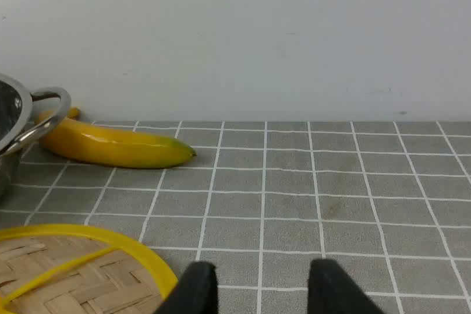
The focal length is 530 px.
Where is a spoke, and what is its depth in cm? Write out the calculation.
Pixel: (83, 259)
Edge pixels: (6, 297), (107, 247)
Size in pixels = sqrt((107 - 6)^2 + (297 - 247)^2) = 113 px
Real size: about 7.6 cm
Depth = focal length * real size / size in pixels = 530 * 7.6 / 113 = 35.6 cm
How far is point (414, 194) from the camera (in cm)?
47.2
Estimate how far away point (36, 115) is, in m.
0.495
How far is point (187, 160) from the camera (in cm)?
50.4
